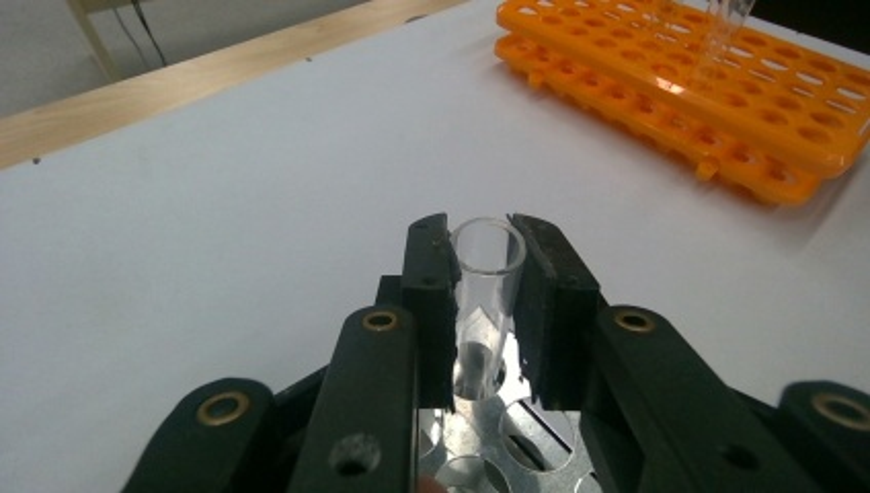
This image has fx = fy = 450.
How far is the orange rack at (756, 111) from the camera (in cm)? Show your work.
True size ≈ 23.4 cm
Opposite edges: (500, 24), (860, 151)
Size in pixels = √((860 − 500)² + (151 − 24)²) = 382 px
Distance from the camera = focal length × true size ÷ size in pixels = 450 × 23.4 ÷ 382 = 27.6 cm
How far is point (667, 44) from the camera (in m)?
0.305
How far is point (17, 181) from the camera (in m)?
0.267
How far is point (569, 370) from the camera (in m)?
0.083
